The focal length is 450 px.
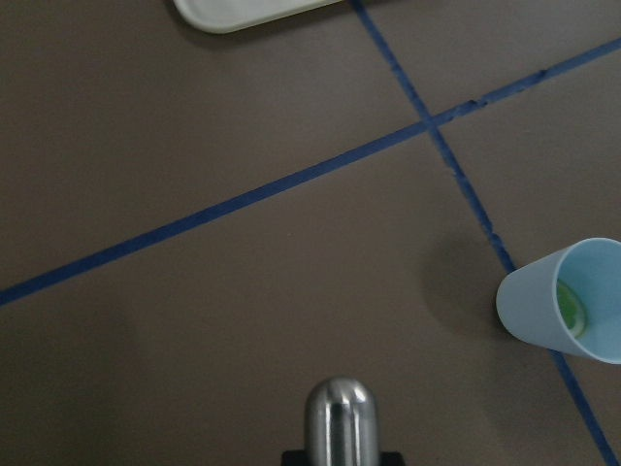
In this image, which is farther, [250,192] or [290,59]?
[290,59]

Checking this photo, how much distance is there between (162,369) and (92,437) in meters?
0.06

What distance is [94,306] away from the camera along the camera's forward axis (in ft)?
1.02

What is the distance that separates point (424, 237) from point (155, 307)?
208mm

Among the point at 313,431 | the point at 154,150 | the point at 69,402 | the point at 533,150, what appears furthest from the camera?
the point at 533,150

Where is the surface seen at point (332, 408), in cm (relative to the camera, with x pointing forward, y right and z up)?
(14.8, 0.7, -5.7)

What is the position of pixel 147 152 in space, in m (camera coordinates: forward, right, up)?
(0.337, -0.122, 0.062)

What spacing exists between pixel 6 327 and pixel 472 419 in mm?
332

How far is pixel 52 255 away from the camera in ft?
1.02

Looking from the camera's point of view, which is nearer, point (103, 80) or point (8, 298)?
point (8, 298)

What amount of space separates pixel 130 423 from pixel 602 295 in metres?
0.34

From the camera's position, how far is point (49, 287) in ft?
1.01

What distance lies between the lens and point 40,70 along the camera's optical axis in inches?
13.28

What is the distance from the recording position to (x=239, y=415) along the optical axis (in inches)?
12.17

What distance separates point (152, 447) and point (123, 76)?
0.27 meters

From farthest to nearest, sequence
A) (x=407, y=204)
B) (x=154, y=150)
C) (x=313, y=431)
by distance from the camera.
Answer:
(x=407, y=204) > (x=154, y=150) > (x=313, y=431)

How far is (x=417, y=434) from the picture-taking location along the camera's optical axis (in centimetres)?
32.5

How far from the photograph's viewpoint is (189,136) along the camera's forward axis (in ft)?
1.13

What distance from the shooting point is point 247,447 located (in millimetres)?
306

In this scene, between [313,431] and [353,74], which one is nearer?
[313,431]

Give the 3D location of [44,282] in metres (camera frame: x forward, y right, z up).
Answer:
(0.308, -0.182, -0.032)

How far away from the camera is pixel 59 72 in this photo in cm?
33.9

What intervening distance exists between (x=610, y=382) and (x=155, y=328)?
0.35 m
